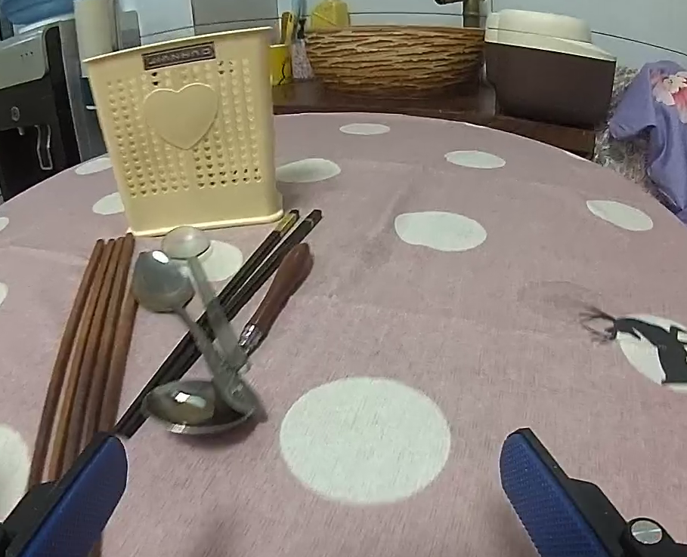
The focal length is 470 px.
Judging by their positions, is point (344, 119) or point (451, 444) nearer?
point (451, 444)

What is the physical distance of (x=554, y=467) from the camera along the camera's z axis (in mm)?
87

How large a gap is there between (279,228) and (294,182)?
11.8 centimetres

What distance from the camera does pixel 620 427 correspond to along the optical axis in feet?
0.588

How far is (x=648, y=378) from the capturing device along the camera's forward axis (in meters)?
0.203

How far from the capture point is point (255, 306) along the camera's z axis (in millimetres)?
271

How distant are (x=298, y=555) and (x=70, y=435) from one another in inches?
4.73

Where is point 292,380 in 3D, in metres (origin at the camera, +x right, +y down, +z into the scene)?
(-0.024, 0.048, 0.217)

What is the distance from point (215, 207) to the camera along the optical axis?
0.361 m

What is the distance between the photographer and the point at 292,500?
6.30 inches

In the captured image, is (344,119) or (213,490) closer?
(213,490)

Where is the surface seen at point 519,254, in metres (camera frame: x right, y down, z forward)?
(0.126, -0.018, 0.317)

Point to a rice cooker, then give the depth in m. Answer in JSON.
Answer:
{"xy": [549, 69], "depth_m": 0.629}

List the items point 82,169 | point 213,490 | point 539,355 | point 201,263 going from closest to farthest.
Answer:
point 213,490 < point 539,355 < point 201,263 < point 82,169

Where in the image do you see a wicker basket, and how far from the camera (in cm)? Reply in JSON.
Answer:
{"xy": [394, 61], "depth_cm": 76.8}

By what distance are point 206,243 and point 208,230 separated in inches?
1.39

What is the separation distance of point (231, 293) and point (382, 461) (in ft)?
0.488

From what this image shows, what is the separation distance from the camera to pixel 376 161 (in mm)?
502

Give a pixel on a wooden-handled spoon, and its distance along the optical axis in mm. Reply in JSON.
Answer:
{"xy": [205, 404], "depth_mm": 184}

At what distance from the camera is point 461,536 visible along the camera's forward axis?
0.471ft
